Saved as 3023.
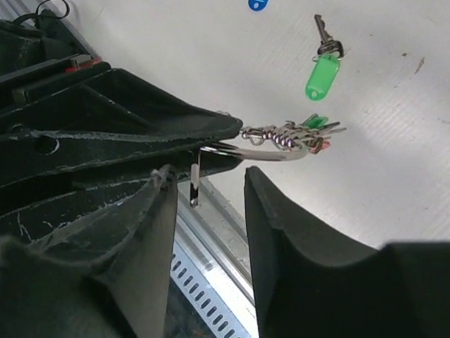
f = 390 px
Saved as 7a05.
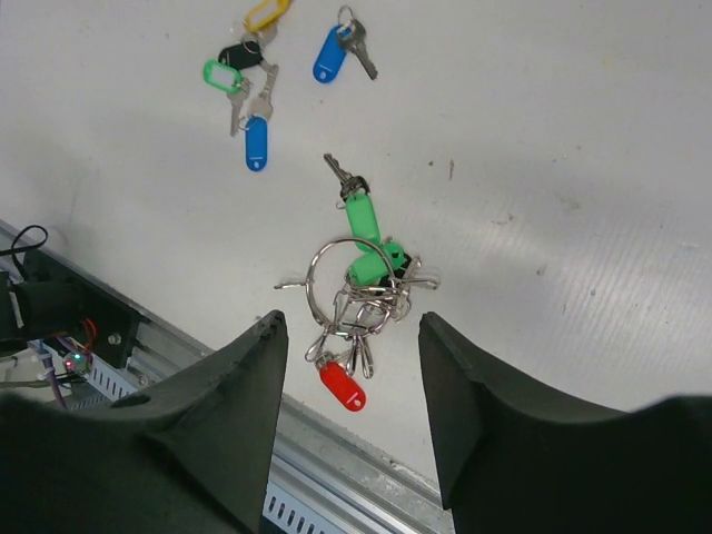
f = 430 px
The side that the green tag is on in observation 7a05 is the left.
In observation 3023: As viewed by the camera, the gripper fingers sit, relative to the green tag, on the left.
